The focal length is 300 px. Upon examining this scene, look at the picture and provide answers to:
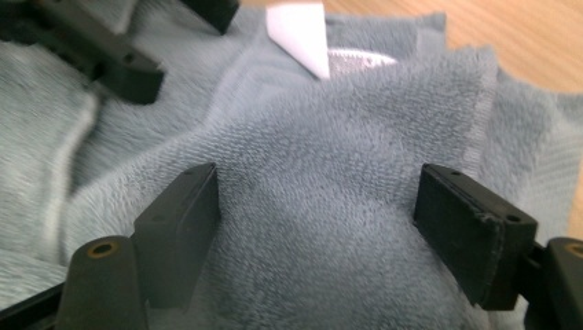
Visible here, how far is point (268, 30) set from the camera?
0.15 m

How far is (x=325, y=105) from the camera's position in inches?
3.99

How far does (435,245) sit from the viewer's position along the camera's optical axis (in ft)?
0.27

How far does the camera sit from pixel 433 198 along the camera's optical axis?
3.26 inches

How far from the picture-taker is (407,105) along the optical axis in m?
0.10

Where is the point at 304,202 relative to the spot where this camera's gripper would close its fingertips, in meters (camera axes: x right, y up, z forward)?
(-0.005, -0.003, -0.020)

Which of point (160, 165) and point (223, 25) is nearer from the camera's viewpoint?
point (160, 165)

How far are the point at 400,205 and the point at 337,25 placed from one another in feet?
0.33

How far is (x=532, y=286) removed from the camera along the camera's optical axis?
0.06 metres

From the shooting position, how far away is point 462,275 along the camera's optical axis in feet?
0.24

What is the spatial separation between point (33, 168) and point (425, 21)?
183 mm

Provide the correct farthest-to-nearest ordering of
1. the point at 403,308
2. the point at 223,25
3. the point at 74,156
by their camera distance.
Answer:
the point at 223,25 → the point at 74,156 → the point at 403,308

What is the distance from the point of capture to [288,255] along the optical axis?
0.09m

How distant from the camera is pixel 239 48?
0.15m

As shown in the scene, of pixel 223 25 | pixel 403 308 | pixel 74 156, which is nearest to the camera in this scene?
pixel 403 308

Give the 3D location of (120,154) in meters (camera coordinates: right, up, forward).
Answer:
(-0.065, 0.004, 0.114)

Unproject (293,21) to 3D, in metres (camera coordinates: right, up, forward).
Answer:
(0.002, 0.068, 0.140)

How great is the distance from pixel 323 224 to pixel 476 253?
3.9 cm

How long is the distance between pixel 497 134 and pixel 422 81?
32mm

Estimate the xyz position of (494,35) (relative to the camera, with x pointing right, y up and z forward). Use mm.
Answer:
(101, 65, 147)

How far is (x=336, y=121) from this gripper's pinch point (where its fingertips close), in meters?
0.03

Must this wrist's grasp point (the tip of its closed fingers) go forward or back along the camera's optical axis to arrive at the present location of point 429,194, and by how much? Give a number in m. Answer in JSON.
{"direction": "back", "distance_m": 0.028}

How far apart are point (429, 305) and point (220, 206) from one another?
0.07m

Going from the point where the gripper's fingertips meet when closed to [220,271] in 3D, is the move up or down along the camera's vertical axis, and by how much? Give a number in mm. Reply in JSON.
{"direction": "down", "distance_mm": 23}

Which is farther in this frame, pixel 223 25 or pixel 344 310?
pixel 223 25

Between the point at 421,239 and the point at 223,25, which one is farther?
the point at 223,25

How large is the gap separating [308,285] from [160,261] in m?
0.04
